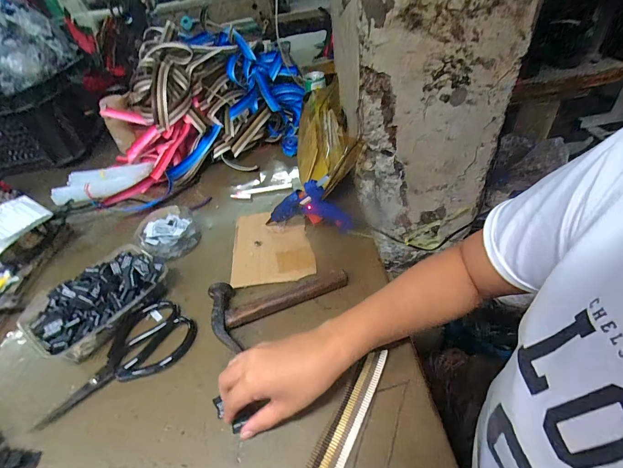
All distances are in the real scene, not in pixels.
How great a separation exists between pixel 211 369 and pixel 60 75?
3.077ft

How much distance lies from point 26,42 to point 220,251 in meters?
0.76

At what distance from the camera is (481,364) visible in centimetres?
51.0

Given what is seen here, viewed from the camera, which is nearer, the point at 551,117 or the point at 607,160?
the point at 607,160

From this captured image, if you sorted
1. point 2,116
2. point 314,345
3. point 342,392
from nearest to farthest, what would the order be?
1. point 314,345
2. point 342,392
3. point 2,116

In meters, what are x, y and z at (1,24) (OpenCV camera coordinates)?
(-0.718, -0.485, 0.743)

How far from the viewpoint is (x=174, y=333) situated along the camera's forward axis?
42.1cm

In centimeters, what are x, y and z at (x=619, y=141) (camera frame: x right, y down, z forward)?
(19.4, -5.8, 20.2)

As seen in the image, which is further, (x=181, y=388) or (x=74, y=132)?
(x=74, y=132)

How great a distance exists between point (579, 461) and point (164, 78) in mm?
887

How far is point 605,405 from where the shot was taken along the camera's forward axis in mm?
179

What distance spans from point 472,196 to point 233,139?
0.52 m

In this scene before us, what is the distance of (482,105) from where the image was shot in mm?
448

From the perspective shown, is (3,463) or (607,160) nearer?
(607,160)

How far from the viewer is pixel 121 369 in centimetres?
38.6

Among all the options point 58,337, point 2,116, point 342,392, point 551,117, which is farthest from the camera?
point 551,117

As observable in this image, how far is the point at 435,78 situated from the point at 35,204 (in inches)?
25.46

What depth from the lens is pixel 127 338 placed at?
16.57 inches

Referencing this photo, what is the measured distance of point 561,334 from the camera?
0.21m

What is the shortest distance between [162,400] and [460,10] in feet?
1.84

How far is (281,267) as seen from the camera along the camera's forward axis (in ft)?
1.58

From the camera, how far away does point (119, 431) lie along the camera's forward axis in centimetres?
33.8

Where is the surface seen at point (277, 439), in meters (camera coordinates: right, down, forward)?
(-0.034, 0.204, 0.318)
